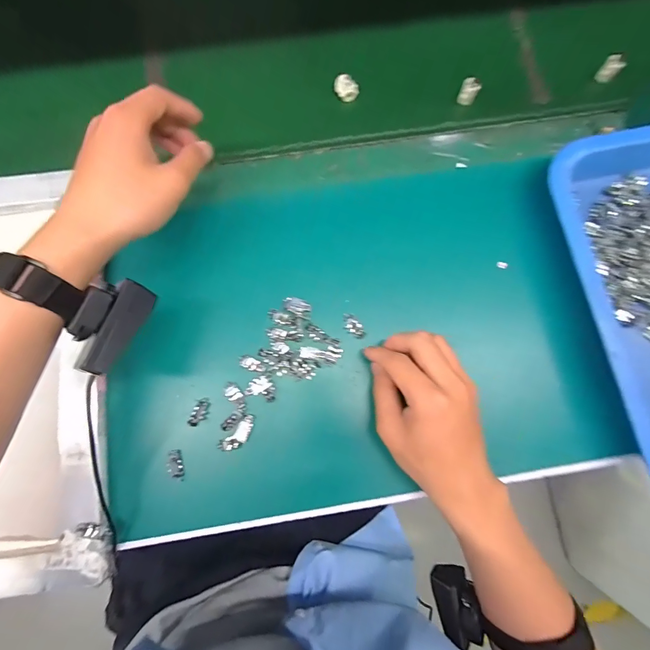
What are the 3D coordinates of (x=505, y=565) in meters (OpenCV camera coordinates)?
(0.138, 0.185, 0.286)

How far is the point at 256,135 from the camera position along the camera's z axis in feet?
1.378

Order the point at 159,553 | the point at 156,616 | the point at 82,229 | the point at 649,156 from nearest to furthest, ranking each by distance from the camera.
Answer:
1. the point at 82,229
2. the point at 649,156
3. the point at 156,616
4. the point at 159,553

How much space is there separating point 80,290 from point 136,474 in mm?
181

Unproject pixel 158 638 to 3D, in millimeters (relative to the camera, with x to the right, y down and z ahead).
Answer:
(-191, 359, 413)

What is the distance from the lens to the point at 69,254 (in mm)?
232

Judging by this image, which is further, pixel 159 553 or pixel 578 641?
pixel 159 553

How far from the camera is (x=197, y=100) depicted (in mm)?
411

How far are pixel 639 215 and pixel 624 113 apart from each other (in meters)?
0.118

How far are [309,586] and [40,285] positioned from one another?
0.399 m

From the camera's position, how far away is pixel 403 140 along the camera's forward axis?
402 millimetres

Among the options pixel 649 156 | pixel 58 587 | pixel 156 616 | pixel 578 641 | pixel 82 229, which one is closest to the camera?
pixel 82 229

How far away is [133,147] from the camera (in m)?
0.259

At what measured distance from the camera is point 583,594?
95.1cm

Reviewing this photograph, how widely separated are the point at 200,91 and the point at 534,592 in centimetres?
55.8

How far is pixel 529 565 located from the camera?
0.953 feet

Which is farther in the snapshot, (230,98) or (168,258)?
(230,98)

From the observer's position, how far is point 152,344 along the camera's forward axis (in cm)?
35.6

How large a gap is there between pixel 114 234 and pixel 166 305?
0.394 feet

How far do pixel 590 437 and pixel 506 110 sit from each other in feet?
1.149

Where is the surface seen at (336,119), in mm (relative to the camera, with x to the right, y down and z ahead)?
(11, -234, 434)

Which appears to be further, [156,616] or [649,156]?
[156,616]

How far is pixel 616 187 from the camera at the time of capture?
0.389 metres
